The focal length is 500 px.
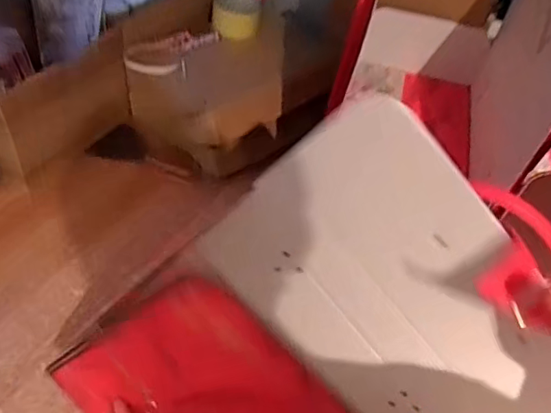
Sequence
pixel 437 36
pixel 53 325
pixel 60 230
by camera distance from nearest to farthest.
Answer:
pixel 53 325, pixel 60 230, pixel 437 36

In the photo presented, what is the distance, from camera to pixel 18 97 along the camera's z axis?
67.9cm

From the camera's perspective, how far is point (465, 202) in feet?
1.243

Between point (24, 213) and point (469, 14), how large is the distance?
2.367ft

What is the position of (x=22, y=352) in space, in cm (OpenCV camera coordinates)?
(-30.5, 17.6, 57.4)

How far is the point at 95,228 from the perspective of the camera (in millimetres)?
717

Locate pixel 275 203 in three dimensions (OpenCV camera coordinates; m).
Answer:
(-0.001, -0.002, 0.469)

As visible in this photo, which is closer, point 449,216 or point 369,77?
point 449,216

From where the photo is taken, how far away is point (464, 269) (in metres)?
0.404

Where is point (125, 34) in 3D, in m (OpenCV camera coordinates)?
(-0.242, -0.274, 0.813)

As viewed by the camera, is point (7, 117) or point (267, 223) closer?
point (267, 223)

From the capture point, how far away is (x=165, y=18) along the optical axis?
2.860ft

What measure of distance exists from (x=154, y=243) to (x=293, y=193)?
0.325m

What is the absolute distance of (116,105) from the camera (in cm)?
83.1

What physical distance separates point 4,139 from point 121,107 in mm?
214

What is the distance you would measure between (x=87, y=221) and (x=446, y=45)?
683 mm

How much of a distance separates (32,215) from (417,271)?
55.1 centimetres

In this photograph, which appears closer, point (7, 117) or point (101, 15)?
point (7, 117)

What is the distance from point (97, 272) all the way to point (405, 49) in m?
0.602

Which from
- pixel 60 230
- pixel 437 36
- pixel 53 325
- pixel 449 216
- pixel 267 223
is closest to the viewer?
pixel 449 216

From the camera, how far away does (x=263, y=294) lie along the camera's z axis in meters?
0.541

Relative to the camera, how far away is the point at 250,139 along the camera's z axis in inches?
32.20

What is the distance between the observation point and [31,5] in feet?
2.639
